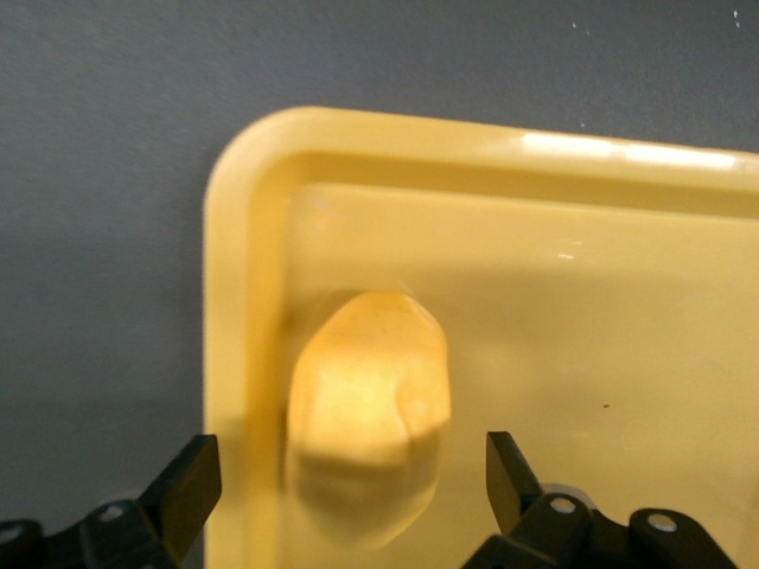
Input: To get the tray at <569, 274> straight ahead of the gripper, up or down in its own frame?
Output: up
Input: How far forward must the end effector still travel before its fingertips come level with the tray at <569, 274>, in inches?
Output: 1.6 inches
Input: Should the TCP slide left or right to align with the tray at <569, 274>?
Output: right
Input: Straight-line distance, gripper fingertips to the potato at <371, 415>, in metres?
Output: 0.021 metres
